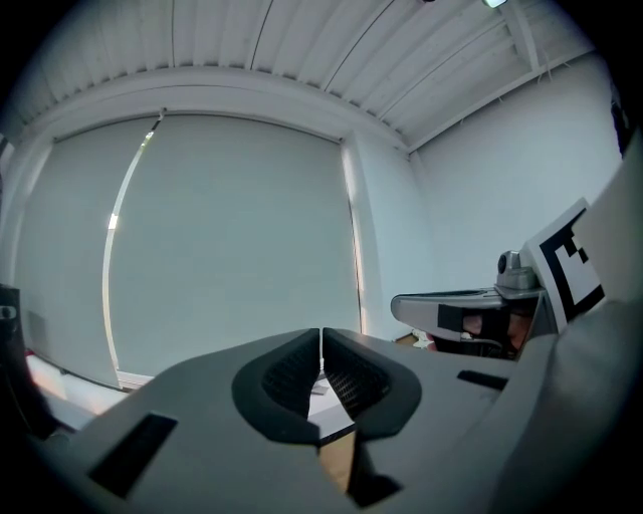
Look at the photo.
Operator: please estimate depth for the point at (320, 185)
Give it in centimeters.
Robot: 138.9
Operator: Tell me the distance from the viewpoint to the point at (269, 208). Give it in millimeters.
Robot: 1124
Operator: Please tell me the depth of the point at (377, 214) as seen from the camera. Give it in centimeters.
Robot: 134.7
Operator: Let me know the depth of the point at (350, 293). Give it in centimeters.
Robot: 134.3
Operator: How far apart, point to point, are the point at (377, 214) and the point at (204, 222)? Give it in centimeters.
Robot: 141.6
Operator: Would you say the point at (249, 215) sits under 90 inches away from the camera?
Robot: yes
